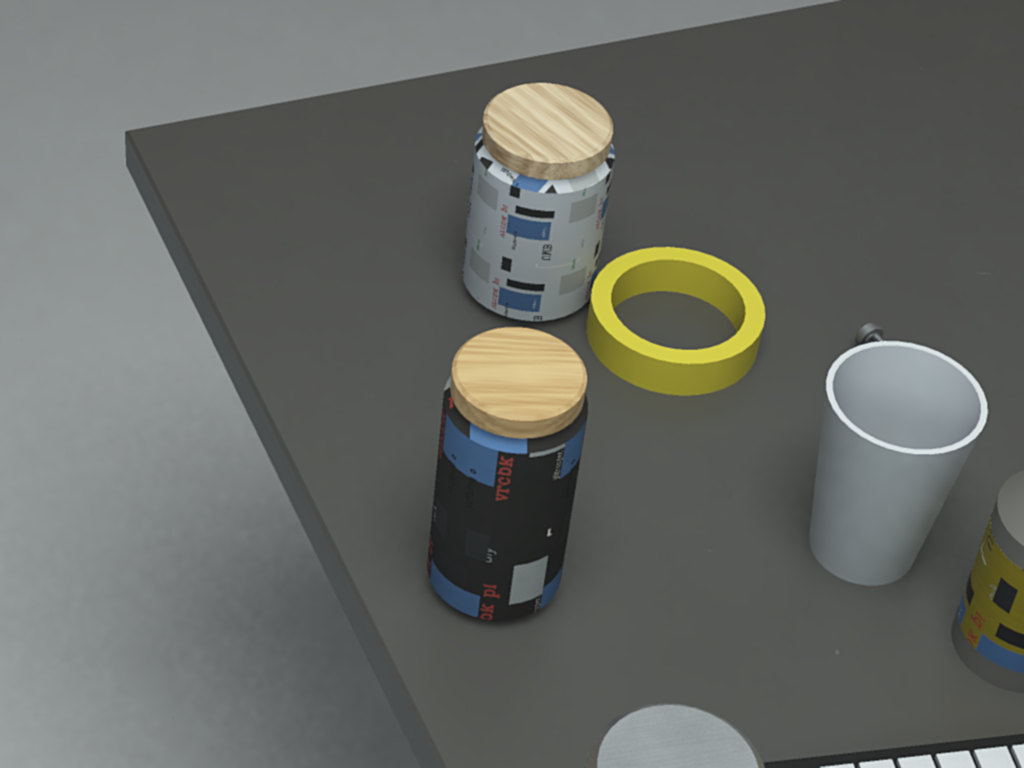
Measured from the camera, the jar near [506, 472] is 987 mm away.
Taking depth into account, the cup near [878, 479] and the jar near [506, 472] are 186 mm apart.
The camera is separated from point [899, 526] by 1067 mm.
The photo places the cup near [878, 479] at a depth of 1041 mm.
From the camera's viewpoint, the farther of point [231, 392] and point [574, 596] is point [231, 392].
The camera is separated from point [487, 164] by 1166 mm.
